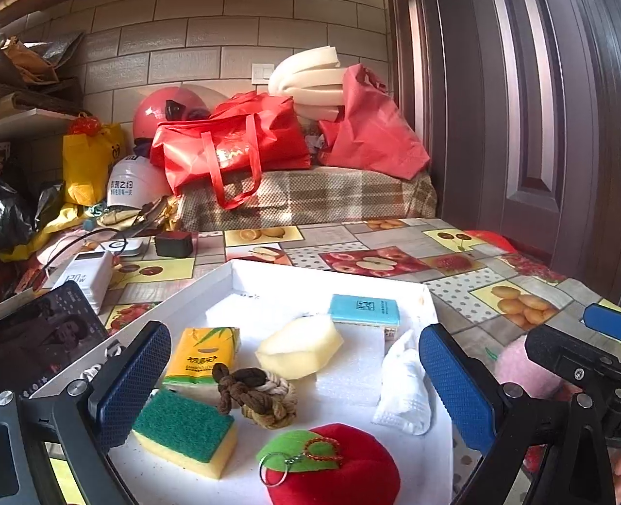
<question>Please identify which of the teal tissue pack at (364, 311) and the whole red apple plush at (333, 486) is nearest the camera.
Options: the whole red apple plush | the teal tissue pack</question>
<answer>the whole red apple plush</answer>
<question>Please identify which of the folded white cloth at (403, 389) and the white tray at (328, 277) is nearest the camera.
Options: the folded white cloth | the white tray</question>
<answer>the folded white cloth</answer>
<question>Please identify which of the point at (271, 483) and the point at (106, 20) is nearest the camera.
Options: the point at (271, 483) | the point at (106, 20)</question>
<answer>the point at (271, 483)</answer>
